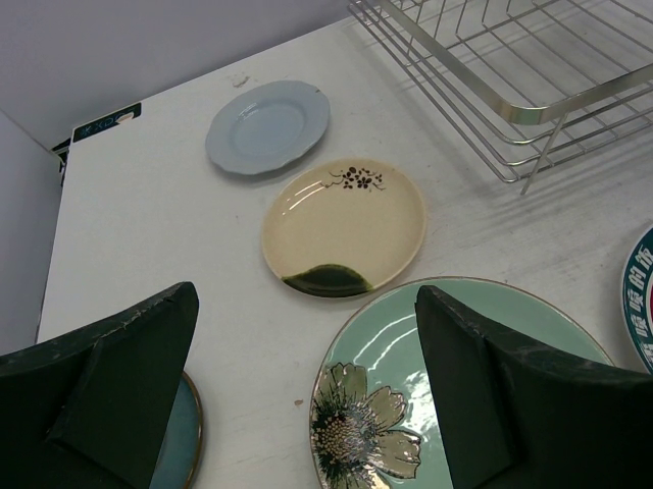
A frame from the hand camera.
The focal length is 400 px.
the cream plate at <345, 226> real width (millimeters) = 150
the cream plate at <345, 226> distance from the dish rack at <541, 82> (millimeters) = 261
